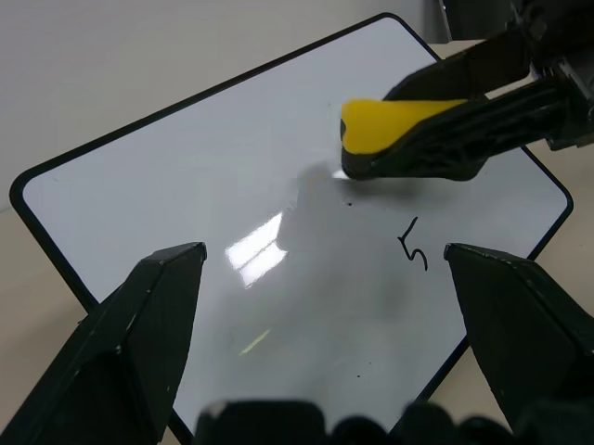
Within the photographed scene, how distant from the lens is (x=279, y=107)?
0.209 m

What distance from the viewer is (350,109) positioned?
0.539 feet

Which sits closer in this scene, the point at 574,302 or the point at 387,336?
the point at 574,302

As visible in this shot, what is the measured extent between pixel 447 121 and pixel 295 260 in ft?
0.293

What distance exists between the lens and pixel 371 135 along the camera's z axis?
153 mm

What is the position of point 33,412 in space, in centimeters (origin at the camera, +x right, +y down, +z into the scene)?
(-3.9, 2.8, 5.3)

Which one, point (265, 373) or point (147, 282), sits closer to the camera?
point (147, 282)

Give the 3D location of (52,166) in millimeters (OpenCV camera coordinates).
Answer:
(-103, -25, 153)

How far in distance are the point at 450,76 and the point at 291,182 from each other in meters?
0.088

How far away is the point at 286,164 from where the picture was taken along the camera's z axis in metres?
0.194

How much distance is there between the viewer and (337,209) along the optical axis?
19.1cm

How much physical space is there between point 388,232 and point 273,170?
6.8cm

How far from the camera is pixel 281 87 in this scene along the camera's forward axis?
0.707ft

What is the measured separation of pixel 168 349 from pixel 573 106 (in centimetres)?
14.4

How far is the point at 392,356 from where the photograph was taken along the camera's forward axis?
0.169 metres

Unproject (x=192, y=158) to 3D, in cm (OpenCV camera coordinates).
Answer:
(-5.1, -3.3, 18.0)

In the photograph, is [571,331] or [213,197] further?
[213,197]

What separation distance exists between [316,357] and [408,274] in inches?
2.50

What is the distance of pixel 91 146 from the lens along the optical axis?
0.164m

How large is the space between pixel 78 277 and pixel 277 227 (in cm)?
8.7

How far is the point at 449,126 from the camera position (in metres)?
0.131
